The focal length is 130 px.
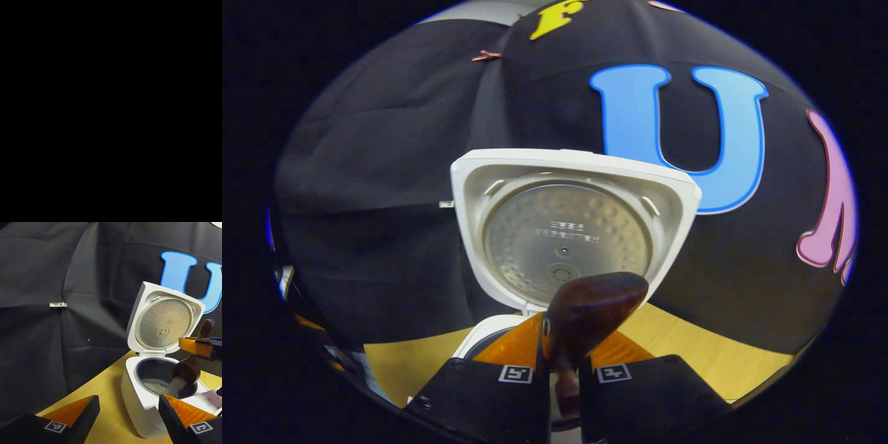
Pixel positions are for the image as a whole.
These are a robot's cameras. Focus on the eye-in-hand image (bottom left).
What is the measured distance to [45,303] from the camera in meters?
0.56

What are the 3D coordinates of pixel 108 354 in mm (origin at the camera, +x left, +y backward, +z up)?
(21, -851, -161)

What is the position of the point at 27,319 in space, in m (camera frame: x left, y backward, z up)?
(0.397, -0.510, 0.079)

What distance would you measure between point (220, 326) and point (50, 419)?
677 mm

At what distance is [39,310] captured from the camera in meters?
0.55

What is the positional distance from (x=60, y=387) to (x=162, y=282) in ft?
3.05

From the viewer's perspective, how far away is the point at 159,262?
0.48 m

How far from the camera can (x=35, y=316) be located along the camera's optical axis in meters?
0.54

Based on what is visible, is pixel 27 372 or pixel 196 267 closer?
pixel 196 267

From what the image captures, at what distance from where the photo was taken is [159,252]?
0.46 m

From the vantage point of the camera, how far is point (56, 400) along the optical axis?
2.404ft

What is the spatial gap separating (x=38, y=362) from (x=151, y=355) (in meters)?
0.58

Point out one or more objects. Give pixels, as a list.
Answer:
- wooden spoon [187, 369]

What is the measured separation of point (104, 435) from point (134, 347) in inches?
12.45

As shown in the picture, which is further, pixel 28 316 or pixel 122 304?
pixel 122 304

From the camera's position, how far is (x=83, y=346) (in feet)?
2.63

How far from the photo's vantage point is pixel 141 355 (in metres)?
0.42

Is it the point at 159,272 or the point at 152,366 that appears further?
the point at 159,272
